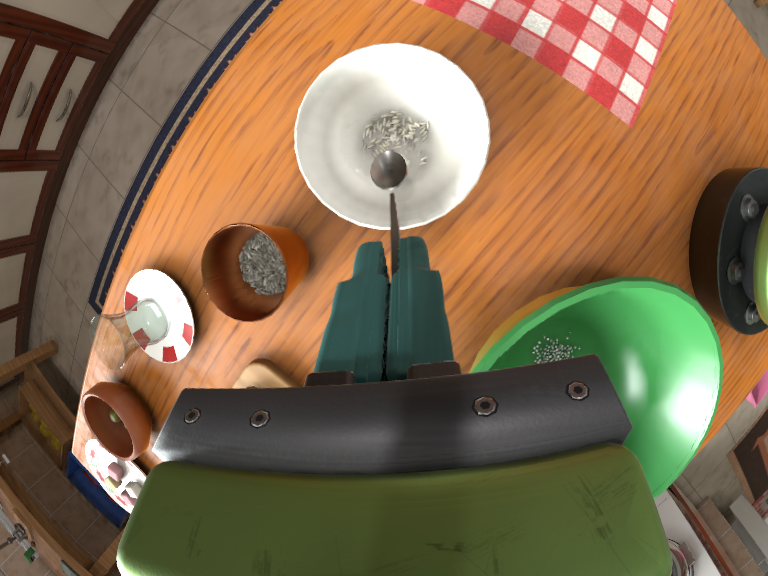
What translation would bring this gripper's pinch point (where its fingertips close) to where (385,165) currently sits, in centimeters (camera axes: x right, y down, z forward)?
(-0.4, -6.1, 4.1)

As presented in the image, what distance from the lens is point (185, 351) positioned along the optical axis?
0.326 metres

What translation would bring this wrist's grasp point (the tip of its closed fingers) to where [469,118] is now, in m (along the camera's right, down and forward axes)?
(0.055, -0.110, 0.072)

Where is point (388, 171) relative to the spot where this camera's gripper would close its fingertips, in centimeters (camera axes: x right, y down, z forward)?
(-0.2, -5.7, 4.0)

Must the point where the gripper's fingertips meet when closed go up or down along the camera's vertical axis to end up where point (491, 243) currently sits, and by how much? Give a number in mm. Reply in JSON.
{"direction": "up", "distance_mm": 28}

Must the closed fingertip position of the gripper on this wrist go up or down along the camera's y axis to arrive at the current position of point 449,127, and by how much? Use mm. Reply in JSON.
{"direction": "up", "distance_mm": 113}

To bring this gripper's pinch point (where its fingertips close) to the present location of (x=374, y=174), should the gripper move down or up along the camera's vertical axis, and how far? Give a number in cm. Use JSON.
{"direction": "up", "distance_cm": 5.3}

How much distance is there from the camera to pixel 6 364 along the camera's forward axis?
101.2cm

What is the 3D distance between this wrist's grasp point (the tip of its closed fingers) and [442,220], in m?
0.141

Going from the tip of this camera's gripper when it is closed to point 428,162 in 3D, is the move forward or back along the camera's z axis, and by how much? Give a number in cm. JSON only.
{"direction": "forward", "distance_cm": 11.3}

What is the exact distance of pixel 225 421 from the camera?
6.5cm

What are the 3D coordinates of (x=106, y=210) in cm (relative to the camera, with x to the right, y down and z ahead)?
(-115.0, -32.1, 113.3)

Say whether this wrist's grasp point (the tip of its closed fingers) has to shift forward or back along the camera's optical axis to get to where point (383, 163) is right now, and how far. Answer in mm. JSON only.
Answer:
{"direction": "forward", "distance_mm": 41}

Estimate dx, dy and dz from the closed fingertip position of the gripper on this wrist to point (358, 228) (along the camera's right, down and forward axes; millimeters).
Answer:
(-26, -40, 136)

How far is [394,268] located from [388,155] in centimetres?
7.3

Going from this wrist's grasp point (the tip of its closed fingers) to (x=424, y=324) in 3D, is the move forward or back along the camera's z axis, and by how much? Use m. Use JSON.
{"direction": "back", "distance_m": 0.058}

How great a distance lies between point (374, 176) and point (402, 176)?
0.050 ft

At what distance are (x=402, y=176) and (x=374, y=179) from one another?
15mm

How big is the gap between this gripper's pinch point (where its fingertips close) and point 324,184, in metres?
0.119

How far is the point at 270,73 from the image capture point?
264 millimetres
